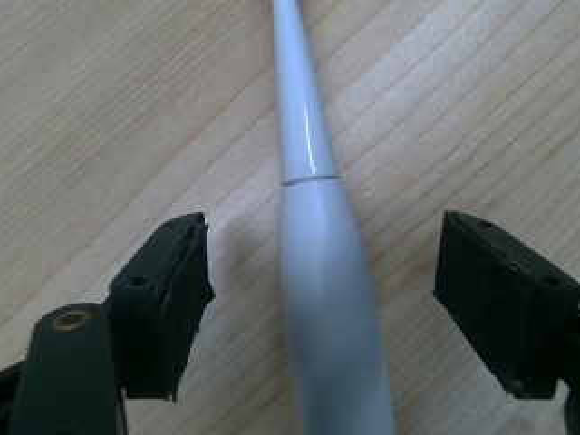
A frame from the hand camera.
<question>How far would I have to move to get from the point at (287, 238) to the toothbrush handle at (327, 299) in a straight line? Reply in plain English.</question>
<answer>Going straight from the point at (287, 238) to the toothbrush handle at (327, 299) covers 18 millimeters.</answer>
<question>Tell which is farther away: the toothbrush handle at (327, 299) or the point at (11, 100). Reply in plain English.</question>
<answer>When the toothbrush handle at (327, 299) and the point at (11, 100) are compared by camera distance, the farther is the point at (11, 100).</answer>
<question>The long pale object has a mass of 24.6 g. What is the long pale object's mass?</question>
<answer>Its mass is 24.6 g.</answer>
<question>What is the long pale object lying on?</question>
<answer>A light wooden surface</answer>
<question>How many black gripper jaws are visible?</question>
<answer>There are two black gripper jaws.</answer>
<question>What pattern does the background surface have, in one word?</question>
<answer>Grain</answer>
